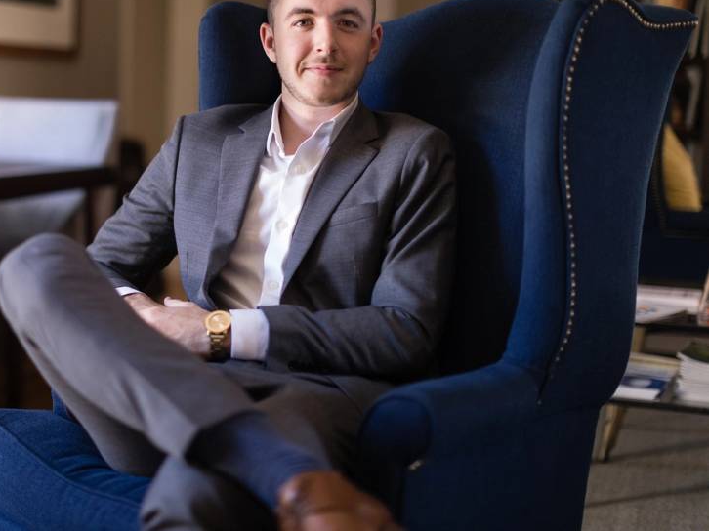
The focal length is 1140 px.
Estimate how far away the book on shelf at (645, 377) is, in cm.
239.6
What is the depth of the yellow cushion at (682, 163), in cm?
409.0
